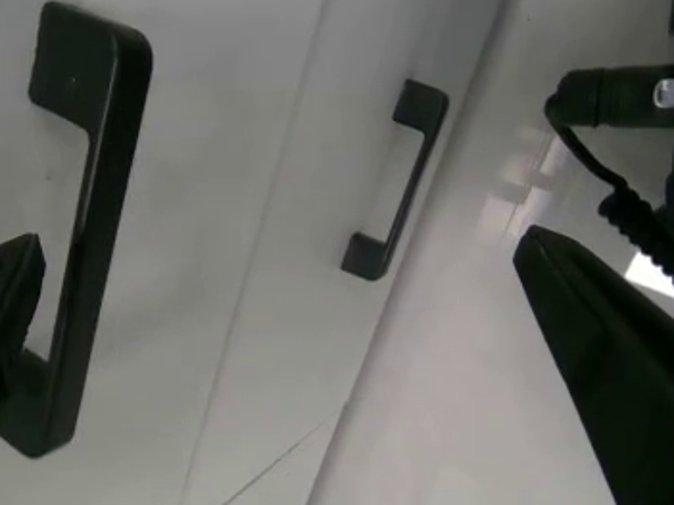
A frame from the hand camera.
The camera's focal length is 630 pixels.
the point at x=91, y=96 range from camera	12 cm
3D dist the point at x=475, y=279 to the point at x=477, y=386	8 cm
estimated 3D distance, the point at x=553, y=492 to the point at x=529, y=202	22 cm
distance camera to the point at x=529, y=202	47 cm
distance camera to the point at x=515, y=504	50 cm
